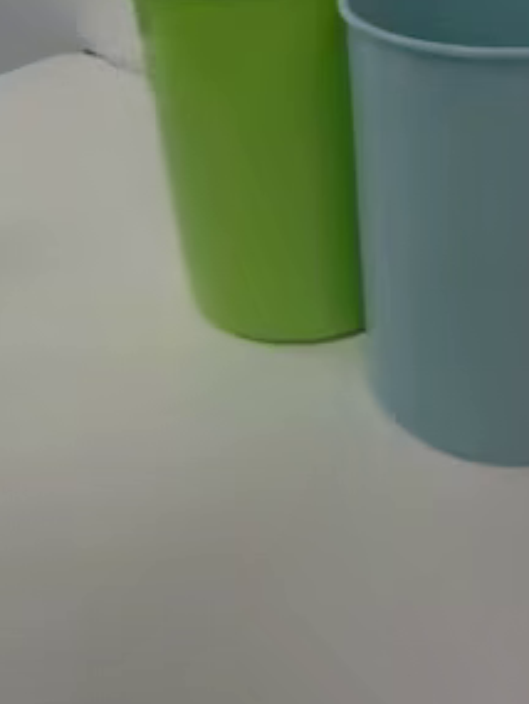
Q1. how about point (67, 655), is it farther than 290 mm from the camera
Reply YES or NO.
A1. YES

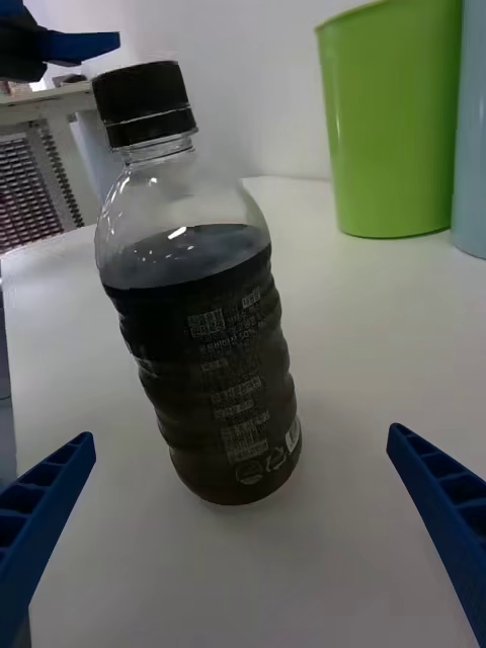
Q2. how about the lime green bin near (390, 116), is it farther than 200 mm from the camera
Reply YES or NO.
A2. YES

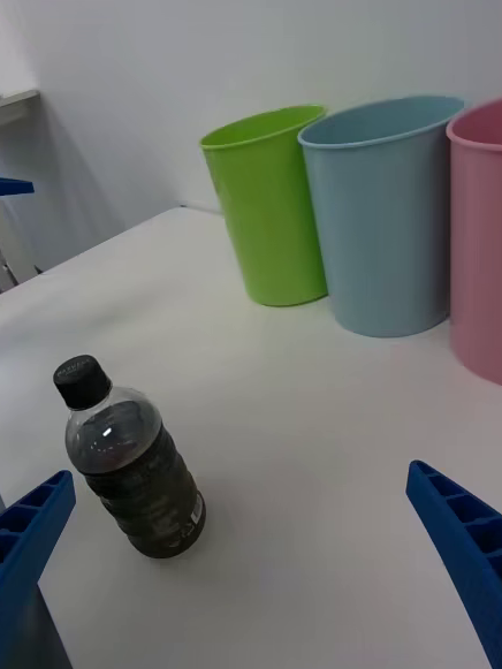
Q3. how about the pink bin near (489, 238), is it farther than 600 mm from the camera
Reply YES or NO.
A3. NO

